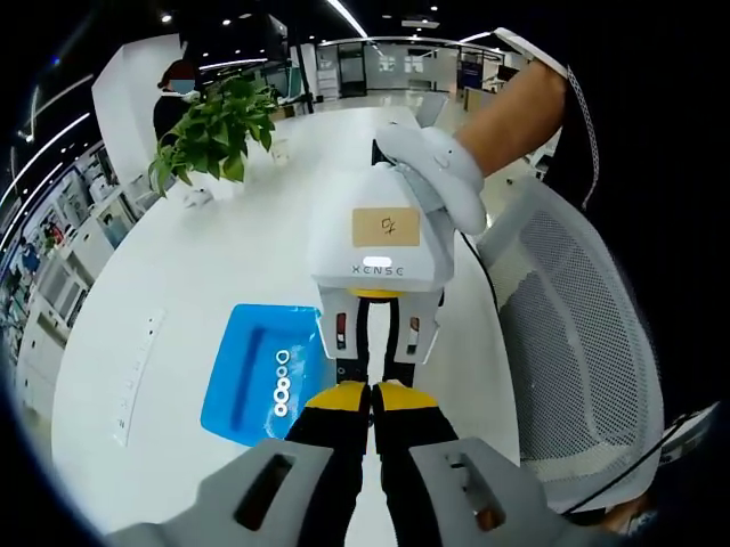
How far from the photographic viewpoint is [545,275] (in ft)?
0.93

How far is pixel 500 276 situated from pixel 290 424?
0.39 m

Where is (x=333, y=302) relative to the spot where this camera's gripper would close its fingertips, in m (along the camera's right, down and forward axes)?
(-0.028, -0.039, 0.046)

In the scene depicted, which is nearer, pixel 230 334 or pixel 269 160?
pixel 230 334

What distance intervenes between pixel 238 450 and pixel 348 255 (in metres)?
0.28

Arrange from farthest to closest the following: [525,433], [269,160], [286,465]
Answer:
[269,160], [525,433], [286,465]

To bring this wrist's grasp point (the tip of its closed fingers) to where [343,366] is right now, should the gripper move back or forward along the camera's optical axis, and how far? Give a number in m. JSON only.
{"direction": "forward", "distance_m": 0.049}

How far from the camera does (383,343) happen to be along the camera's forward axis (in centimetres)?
29.1

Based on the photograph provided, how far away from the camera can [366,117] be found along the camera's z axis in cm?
113.1

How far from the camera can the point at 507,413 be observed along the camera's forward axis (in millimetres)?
213

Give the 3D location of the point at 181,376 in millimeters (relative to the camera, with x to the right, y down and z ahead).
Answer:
(-282, 154, 255)

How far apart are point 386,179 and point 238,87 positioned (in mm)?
639

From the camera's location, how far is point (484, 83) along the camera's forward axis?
3.52 metres

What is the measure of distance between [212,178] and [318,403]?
70.7 cm

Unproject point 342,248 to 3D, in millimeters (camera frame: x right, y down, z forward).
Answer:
(-10, -9, 88)

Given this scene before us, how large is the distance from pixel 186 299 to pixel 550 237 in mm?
616

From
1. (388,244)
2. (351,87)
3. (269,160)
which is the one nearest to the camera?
(388,244)

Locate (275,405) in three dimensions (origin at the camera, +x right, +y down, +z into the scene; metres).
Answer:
(-0.111, 0.154, 0.239)

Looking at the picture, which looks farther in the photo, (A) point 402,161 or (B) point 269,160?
(B) point 269,160

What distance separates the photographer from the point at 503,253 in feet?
1.19

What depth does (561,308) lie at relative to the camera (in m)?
0.24

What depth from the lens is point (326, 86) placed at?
4.86 m

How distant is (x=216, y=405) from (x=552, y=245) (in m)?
0.48

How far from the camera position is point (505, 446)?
186 millimetres

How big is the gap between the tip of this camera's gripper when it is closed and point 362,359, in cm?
5.1

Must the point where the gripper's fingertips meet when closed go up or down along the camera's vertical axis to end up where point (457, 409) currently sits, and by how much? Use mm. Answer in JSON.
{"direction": "down", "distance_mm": 93}

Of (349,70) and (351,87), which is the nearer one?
(349,70)
